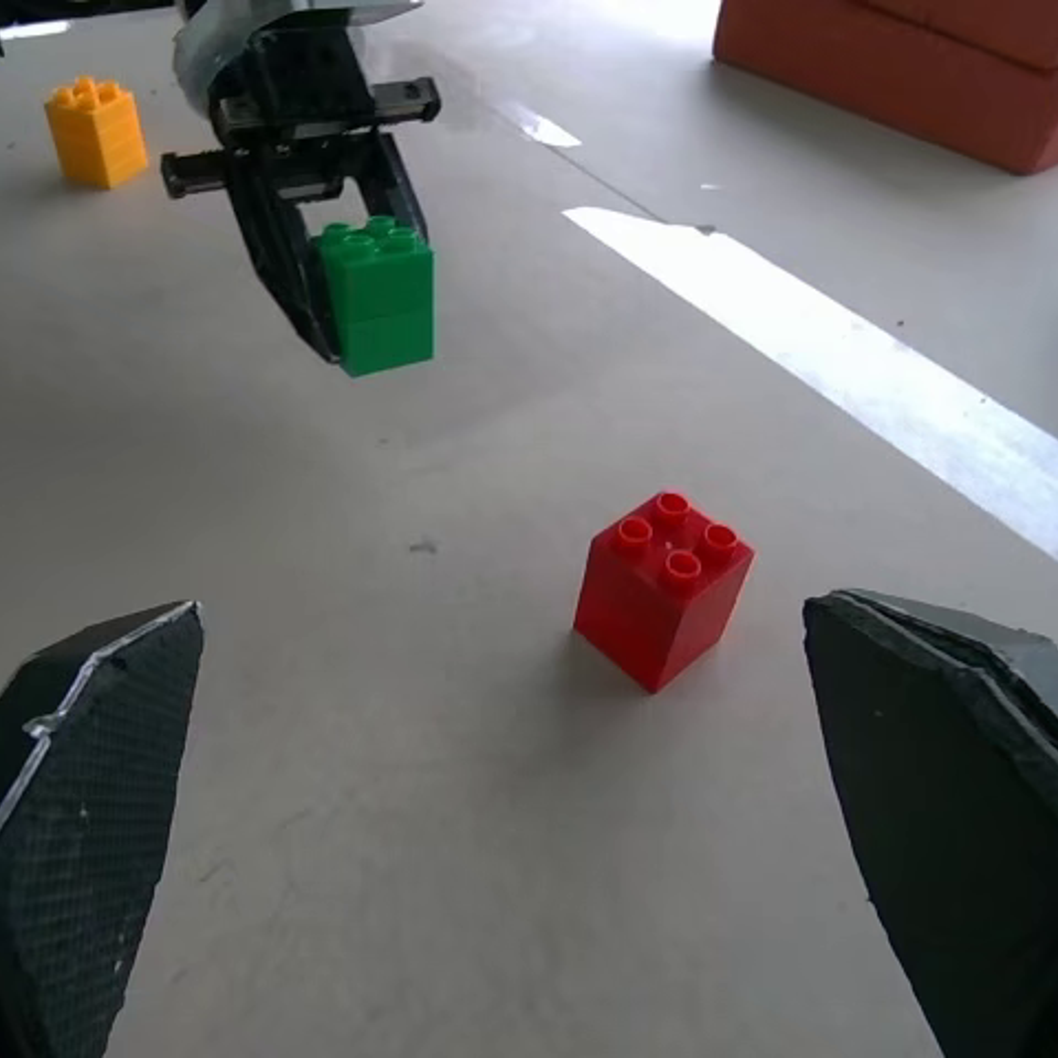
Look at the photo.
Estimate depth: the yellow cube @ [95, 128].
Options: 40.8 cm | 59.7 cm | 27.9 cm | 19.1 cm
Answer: 40.8 cm
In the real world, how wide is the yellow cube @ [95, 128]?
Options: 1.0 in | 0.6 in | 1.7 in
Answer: 1.7 in
